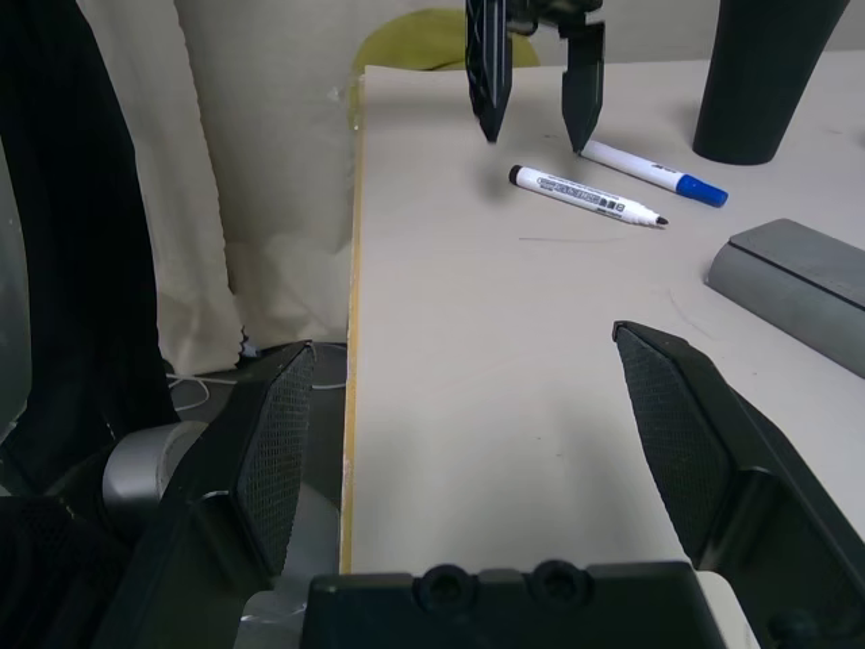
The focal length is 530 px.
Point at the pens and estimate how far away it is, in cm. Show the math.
Pixel: (587, 198)
Opposite edges: (509, 173), (666, 223)
Size in pixels = √((666 - 509)² + (223 - 173)²) = 165 px
True size ≈ 11.7 cm
Distance from the camera = focal length × true size / size in pixels = 530 × 11.7 / 165 = 37.6 cm
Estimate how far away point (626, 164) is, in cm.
40.3
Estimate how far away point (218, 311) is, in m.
1.319
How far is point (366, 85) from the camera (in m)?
0.620
